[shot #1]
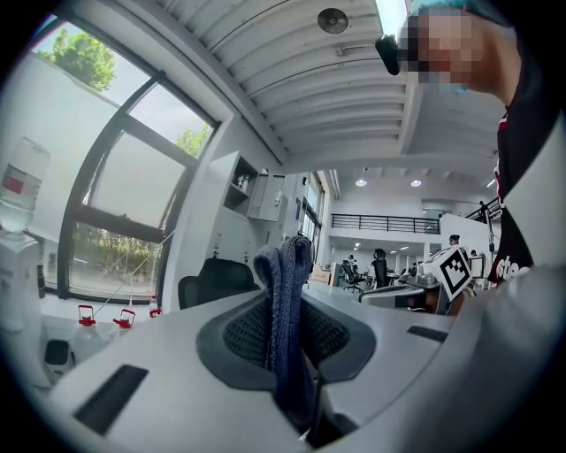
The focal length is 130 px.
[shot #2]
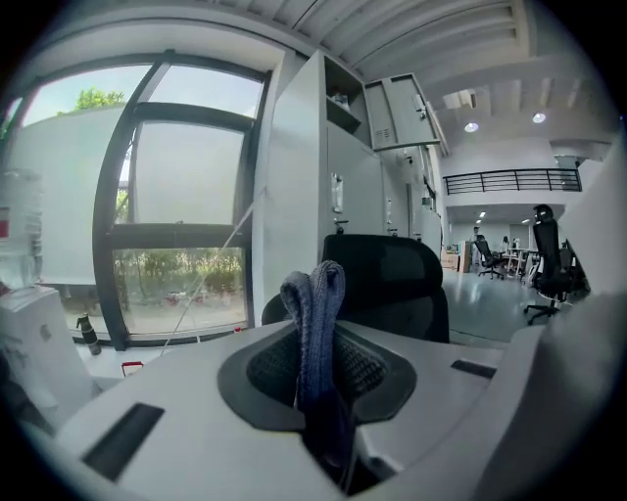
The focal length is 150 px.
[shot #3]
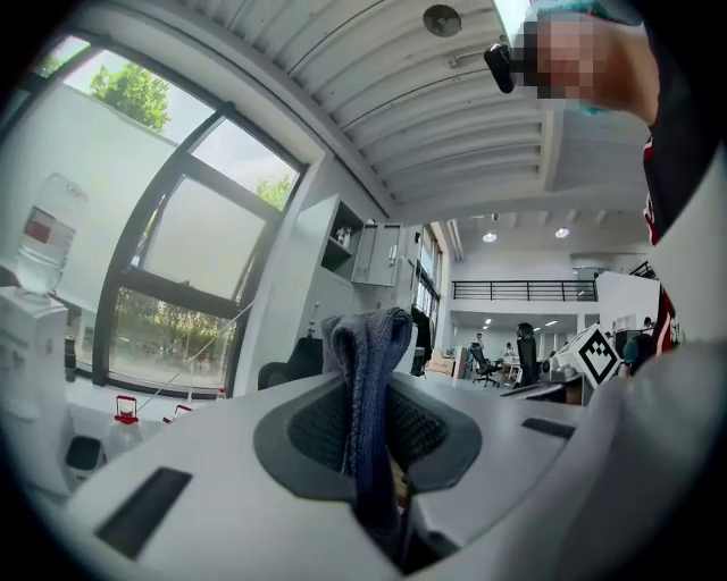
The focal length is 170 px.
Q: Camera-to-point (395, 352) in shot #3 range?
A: approximately 92 mm
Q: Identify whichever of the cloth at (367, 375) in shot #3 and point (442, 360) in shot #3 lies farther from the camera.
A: point (442, 360) in shot #3
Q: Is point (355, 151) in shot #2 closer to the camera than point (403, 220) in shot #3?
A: yes
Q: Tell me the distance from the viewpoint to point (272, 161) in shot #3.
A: approximately 1318 mm
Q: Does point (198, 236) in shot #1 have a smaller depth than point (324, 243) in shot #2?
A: no
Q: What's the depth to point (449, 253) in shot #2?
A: approximately 3613 mm
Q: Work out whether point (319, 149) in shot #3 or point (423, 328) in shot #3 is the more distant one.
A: point (423, 328) in shot #3
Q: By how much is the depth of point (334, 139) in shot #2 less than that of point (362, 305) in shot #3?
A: 754 mm
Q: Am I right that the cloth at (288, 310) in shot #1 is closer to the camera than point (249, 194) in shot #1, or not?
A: yes
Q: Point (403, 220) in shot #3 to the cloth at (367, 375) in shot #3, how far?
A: approximately 2458 mm
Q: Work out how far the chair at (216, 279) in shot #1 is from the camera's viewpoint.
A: approximately 733 mm
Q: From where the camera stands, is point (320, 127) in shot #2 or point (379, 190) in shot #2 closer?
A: point (320, 127) in shot #2
